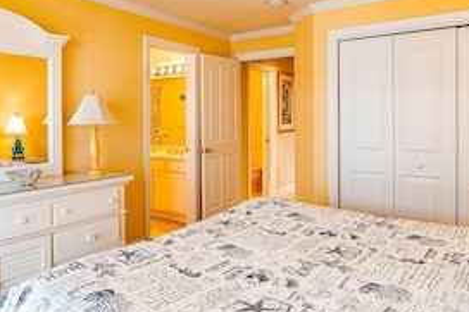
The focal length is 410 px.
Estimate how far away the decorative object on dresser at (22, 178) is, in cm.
256.4
